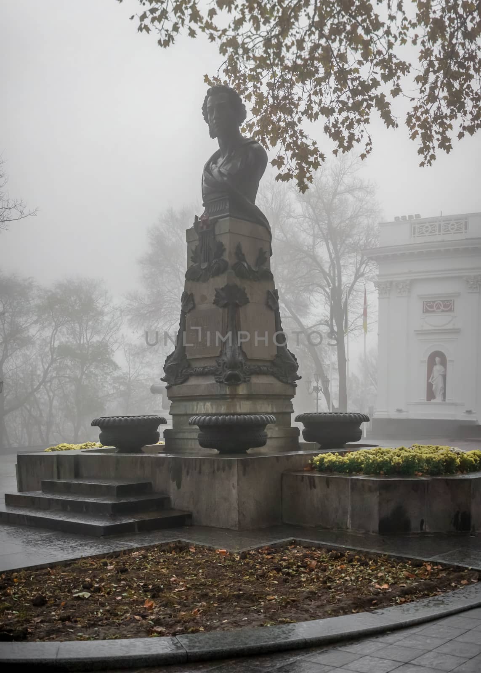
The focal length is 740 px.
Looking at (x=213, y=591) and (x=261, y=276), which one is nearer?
(x=213, y=591)

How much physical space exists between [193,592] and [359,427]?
6.95 m

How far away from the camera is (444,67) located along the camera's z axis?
11008 millimetres

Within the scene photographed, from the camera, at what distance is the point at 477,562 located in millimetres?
6523

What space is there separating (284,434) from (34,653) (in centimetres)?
737

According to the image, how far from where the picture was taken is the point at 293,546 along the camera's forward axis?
762cm

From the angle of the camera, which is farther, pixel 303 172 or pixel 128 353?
pixel 128 353

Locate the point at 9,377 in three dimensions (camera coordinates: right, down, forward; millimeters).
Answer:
(-16305, 2925, 51969)

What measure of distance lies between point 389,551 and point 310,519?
191 cm

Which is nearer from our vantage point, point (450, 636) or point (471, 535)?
point (450, 636)

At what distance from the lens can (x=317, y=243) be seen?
45469mm

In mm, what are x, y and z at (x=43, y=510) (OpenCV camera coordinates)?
(-2594, 2287, 9680)

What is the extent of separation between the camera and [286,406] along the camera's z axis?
37.7 feet

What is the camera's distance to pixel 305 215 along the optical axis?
1758 inches

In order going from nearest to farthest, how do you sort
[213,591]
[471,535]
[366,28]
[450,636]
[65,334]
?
[450,636] → [213,591] → [471,535] → [366,28] → [65,334]

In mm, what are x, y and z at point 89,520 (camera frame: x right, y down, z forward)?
(-1770, 2152, 8625)

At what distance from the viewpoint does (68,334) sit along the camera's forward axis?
54406 mm

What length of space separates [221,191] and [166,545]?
5.90m

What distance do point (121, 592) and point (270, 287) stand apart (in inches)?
255

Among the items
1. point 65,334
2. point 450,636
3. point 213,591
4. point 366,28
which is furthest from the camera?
point 65,334

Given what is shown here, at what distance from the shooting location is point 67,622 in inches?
194

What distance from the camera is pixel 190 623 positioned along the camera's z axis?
4.87 m

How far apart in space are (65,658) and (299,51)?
966 centimetres
